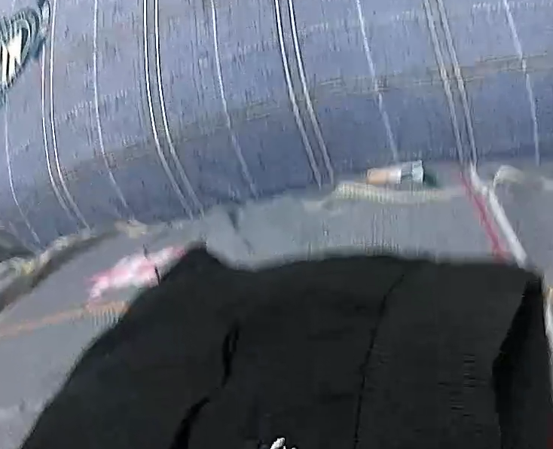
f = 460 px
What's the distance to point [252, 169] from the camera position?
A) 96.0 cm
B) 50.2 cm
B
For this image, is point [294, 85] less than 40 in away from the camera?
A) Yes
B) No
A
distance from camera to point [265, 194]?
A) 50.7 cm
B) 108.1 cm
A
